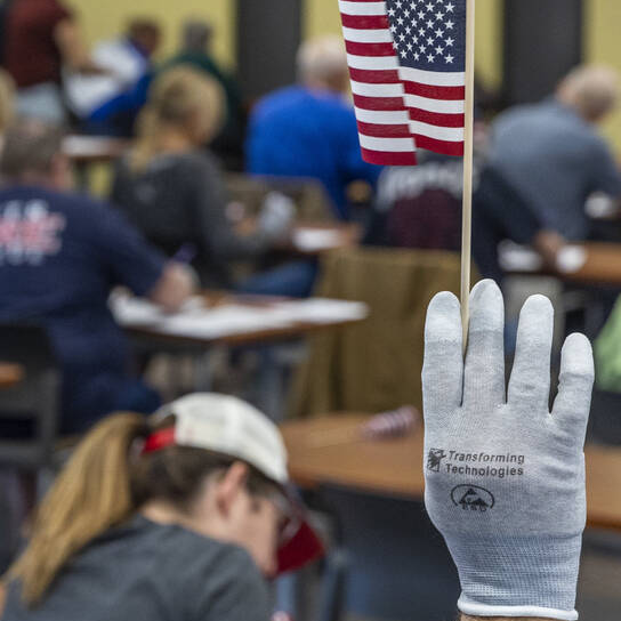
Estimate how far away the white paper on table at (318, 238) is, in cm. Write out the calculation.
Edge pixels: (291, 239), (345, 241)
Physical size: about 20.0 cm
Apparent size = sqrt((345 - 291)^2 + (241 - 239)^2) = 54 px
Focal length: about 4040 px
Distance from the camera = focal length * physical size / apparent size = 4040 * 20.0 / 54 = 1496.3 cm
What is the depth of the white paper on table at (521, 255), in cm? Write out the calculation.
Edge pixels: (499, 261), (543, 261)
Physical size: about 15.2 cm
Apparent size = 543 - 499 = 44 px
Distance from the camera = focal length * physical size / apparent size = 4040 * 15.2 / 44 = 1395.6 cm
